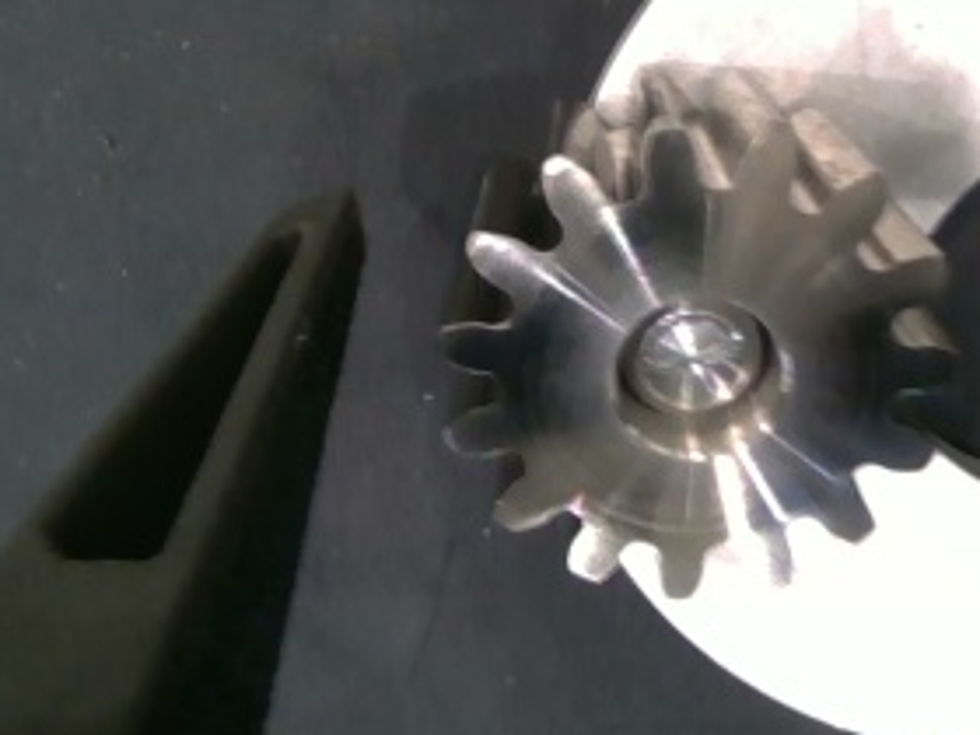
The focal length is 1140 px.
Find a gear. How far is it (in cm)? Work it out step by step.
Position in the image: (719, 337)
Endpoints: (547, 521), (866, 168)
Span in the image = √((866 - 547)² + (521 - 168)²) = 476 px
Actual span ≈ 4.8 cm
Distance = focal length × actual span / span in the image = 1140 × 4.8 / 476 = 11.5 cm
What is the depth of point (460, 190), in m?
0.143
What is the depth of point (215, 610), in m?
0.076
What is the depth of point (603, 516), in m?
0.117
